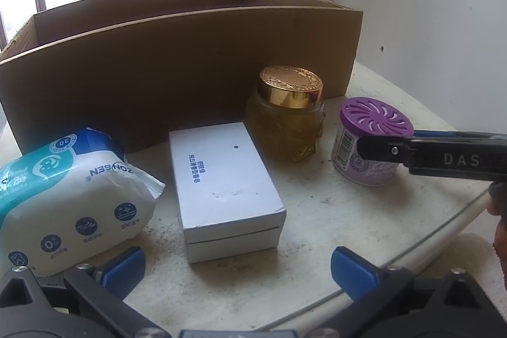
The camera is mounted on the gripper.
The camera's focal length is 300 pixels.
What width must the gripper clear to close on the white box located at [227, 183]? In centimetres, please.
about 6.3 centimetres
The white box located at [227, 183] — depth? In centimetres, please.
about 19.7 centimetres
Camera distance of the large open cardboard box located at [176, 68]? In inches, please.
about 9.6 inches
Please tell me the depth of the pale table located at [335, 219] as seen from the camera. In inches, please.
about 9.0 inches
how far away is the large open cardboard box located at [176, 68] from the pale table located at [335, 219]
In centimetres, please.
about 18.5 centimetres
